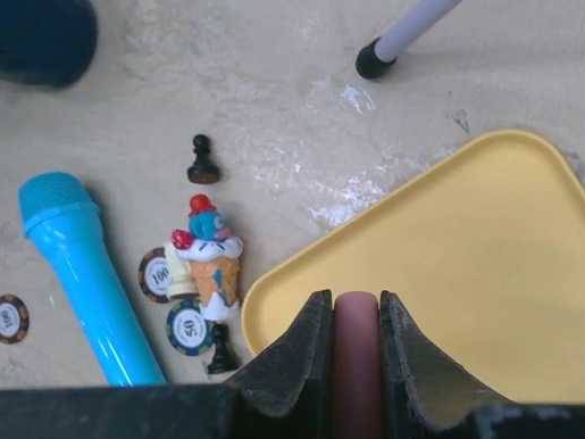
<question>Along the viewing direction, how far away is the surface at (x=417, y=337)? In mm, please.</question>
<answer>Approximately 102 mm.</answer>
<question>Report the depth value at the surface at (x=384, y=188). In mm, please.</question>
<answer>The depth is 302 mm.</answer>
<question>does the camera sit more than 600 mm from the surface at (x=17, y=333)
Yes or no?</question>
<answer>No</answer>
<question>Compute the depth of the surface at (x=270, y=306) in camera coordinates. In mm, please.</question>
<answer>Around 328 mm.</answer>
